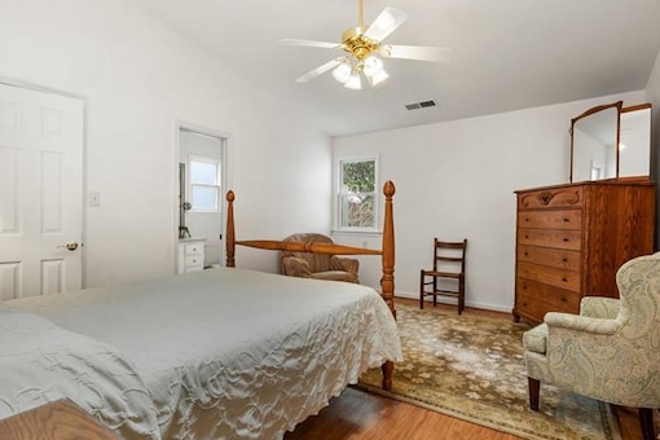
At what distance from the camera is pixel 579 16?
286 centimetres

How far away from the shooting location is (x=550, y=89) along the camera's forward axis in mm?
3993

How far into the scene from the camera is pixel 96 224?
303 cm

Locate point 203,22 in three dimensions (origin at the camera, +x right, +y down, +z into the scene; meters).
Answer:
(-1.22, -1.90, 3.40)

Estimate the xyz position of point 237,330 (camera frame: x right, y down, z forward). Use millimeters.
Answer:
(-390, 462, 1530)

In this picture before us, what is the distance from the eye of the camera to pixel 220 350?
1361 millimetres

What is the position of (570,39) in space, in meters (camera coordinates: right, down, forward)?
(2.01, -1.52, 3.13)

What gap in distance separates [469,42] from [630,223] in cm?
205

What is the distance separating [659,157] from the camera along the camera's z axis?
3.36 metres

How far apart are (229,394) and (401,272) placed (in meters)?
4.31

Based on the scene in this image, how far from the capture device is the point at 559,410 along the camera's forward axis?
2.38 meters

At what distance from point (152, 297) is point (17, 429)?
1.55m

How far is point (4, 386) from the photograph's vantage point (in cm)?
84

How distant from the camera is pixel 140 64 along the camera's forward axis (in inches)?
129

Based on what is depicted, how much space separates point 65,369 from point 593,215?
3660 mm

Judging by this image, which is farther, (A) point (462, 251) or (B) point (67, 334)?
(A) point (462, 251)

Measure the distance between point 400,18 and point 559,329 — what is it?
1.99 meters

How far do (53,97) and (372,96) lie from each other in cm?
331

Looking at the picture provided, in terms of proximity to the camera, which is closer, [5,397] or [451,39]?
[5,397]

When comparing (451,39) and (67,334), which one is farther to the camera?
(451,39)

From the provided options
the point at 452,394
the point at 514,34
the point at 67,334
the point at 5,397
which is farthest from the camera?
the point at 514,34

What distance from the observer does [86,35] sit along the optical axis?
9.47 feet

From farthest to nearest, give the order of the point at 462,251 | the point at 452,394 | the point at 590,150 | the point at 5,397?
the point at 462,251, the point at 590,150, the point at 452,394, the point at 5,397
